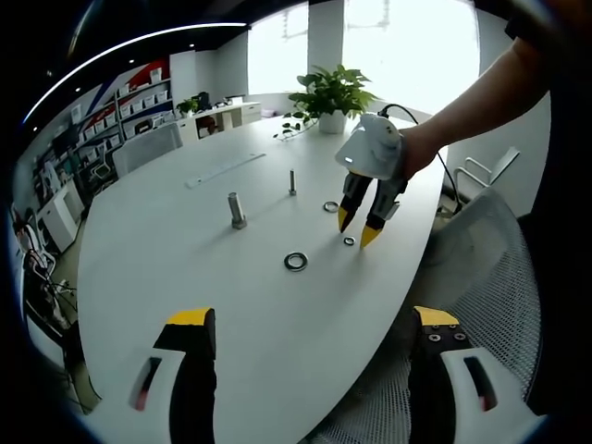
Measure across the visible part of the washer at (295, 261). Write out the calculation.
True span ≈ 3.5 cm
Endpoints: (284, 261), (307, 261)
Span in pixels = 307 − 284 = 23 px
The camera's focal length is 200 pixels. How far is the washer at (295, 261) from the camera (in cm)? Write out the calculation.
Distance = focal length × true span / span in pixels = 200 × 3.5 / 23 = 30.4 cm
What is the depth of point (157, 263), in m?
0.280
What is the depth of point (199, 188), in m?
0.483
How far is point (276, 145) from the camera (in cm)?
73.5
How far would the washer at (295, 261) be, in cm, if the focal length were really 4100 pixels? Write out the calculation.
Distance = focal length × true span / span in pixels = 4100 × 3.5 / 23 = 623.9 cm
